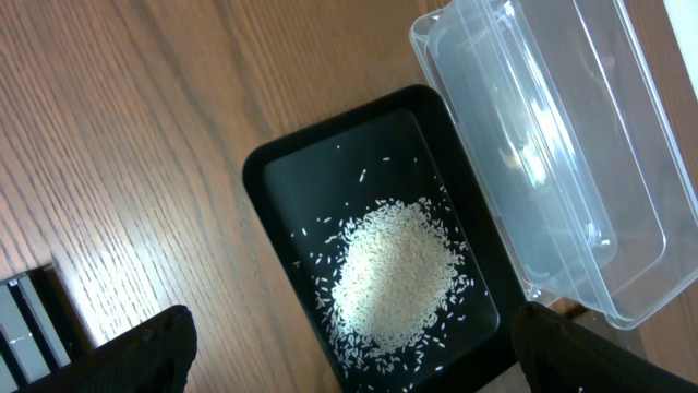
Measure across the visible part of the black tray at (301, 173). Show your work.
True size ≈ 18.9 cm
Edges: (299, 297), (490, 217)
Size in the image = √((490 - 299)² + (297 - 217)²) = 207 px
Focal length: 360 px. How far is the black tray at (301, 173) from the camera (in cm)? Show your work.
Depth = focal length × true size / size in the image = 360 × 18.9 / 207 = 32.9 cm
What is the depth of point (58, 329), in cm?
25.0
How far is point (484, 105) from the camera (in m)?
0.310
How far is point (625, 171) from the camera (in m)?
0.341
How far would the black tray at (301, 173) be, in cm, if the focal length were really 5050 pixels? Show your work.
Depth = focal length × true size / size in the image = 5050 × 18.9 / 207 = 461.1 cm
